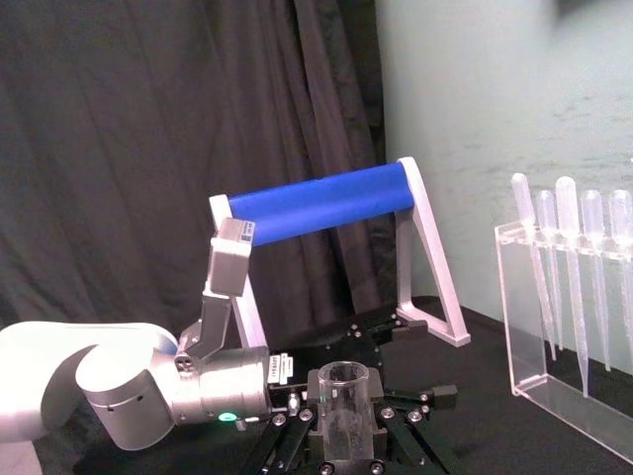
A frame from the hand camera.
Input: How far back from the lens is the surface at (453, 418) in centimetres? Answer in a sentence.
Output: The surface at (453, 418) lies at roughly 41.4 centimeters from the camera.
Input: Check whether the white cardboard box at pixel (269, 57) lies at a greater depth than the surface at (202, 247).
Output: I can't answer that: there isn't a white cardboard box in the photo.
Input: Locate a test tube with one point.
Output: (345, 417)
